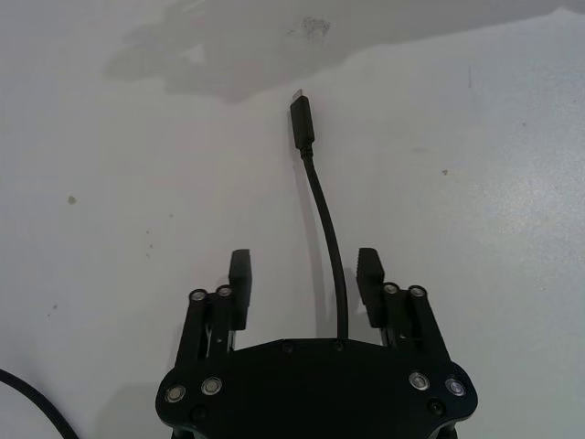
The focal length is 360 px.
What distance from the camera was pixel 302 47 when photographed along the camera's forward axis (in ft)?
0.737

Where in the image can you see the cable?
(322,210)

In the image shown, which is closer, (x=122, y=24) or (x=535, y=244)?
(x=535, y=244)

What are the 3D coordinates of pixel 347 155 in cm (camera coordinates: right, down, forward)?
(3.1, -3.6, 19.8)

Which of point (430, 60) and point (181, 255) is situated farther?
point (430, 60)

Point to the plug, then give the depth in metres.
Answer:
(302,123), 0.194 metres

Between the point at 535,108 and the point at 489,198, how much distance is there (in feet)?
0.220

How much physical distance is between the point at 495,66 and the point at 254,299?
19.7 centimetres

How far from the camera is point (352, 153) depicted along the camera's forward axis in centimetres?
19.8

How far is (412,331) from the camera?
0.429 feet

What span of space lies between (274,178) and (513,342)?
0.456ft

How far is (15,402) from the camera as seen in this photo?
164 mm

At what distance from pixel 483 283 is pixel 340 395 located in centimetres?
11.3

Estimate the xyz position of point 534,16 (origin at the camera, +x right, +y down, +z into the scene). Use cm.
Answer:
(15.3, -12.9, 22.4)

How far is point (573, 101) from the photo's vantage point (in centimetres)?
20.5

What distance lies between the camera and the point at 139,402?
16.1cm

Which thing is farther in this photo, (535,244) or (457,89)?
(457,89)

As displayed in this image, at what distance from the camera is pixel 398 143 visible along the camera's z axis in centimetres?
20.0

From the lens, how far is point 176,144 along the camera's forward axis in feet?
0.669
